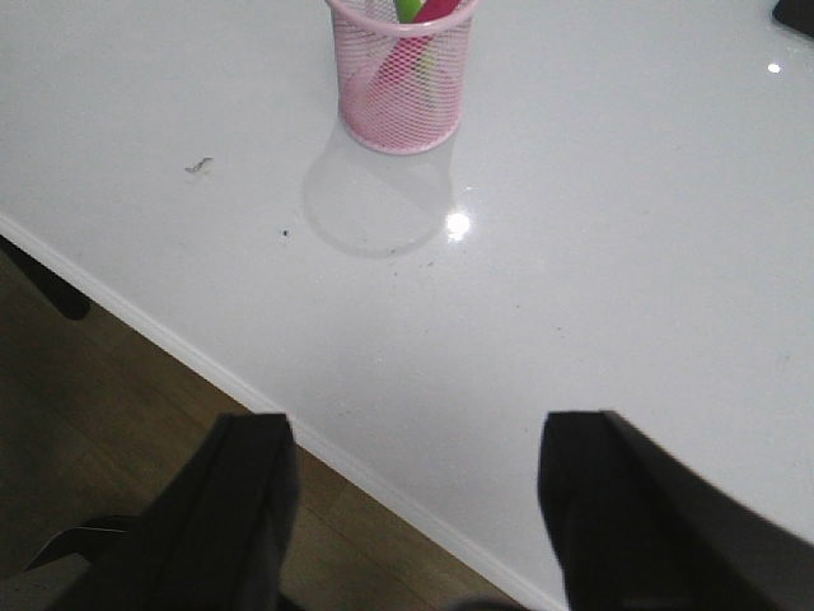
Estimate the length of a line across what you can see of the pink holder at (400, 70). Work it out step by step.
Actual size: about 7.1 cm
Edge pixels: (338, 77), (462, 77)
Size in pixels = 462 - 338 = 124 px
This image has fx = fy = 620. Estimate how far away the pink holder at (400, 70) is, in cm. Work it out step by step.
Depth = focal length * actual size / size in pixels = 620 * 7.1 / 124 = 35.5 cm
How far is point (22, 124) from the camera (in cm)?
40.4
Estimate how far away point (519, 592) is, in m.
0.286
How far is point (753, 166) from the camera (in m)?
0.399
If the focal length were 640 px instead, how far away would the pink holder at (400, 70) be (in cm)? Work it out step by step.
Depth = focal length * actual size / size in pixels = 640 * 7.1 / 124 = 36.6 cm
